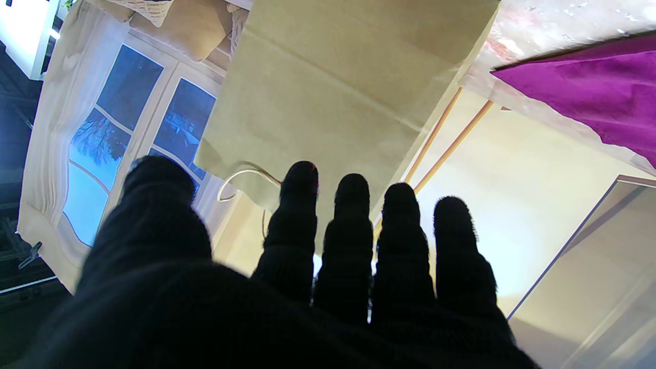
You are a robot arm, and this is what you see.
the point at (611, 198) depth (from camera):
50.4 centimeters.
lens-to-point at (591, 328) distance:
51.4 centimeters.
the point at (507, 191) depth estimate:
58.1 centimeters.
which nearer the point at (133, 131) vs the point at (541, 270):
The point at (541, 270).
